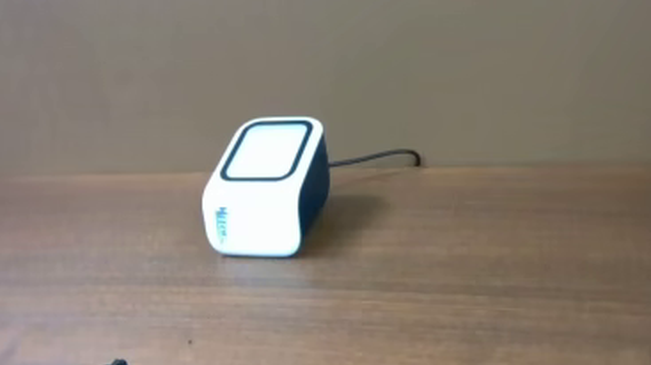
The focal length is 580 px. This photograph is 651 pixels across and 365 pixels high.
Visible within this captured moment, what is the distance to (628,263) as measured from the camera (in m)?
0.414

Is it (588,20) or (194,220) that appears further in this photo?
(194,220)

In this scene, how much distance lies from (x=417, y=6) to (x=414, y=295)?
0.956 ft

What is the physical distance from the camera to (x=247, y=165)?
528 mm

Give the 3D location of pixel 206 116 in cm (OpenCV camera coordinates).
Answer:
(-13.3, -7.6, 68.9)

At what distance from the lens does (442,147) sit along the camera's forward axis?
621 mm

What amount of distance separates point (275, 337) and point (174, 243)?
19.3cm

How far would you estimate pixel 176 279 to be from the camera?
50.9 centimetres

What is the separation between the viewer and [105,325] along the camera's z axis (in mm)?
464

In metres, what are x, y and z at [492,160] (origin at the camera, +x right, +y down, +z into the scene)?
(0.182, -0.024, 0.610)

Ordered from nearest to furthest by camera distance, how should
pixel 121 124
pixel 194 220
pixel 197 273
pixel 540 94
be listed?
pixel 197 273
pixel 540 94
pixel 194 220
pixel 121 124

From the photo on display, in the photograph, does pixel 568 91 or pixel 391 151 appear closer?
pixel 568 91

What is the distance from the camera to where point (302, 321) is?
424mm

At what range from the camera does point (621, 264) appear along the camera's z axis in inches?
16.27

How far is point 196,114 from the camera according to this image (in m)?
0.693

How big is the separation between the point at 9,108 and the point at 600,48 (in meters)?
0.691

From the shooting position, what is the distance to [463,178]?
1.949 feet

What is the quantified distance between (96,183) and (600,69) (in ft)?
1.947

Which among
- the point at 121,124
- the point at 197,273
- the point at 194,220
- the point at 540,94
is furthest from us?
the point at 121,124

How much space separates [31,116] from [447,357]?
620mm

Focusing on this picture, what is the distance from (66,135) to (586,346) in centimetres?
65.4

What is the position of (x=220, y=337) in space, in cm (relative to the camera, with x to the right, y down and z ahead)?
(-7.3, 11.1, 42.5)

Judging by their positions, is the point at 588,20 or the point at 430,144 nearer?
the point at 588,20
